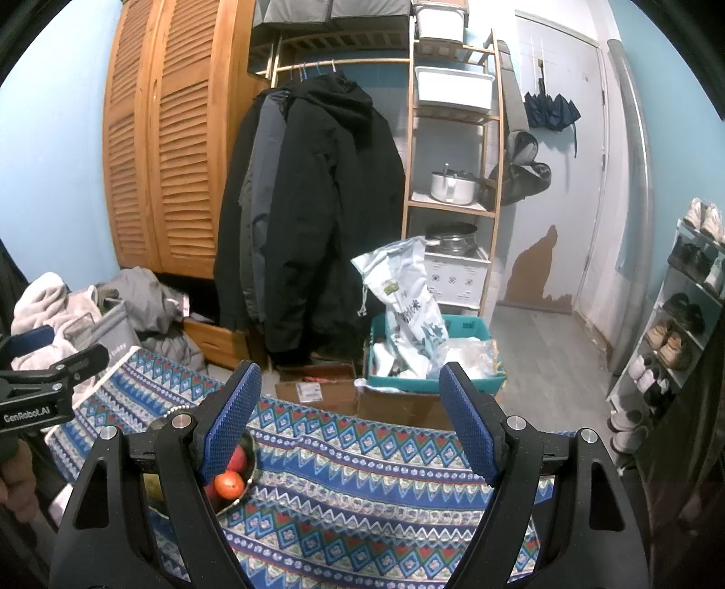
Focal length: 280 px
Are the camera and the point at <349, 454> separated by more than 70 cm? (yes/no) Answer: No
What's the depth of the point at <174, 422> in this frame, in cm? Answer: 6.7 cm
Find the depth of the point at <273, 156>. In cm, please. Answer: 61.6 cm
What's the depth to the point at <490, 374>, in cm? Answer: 59.9 cm
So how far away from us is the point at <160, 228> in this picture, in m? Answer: 0.827 m
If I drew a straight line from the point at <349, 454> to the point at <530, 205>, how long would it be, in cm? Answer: 159.1 cm
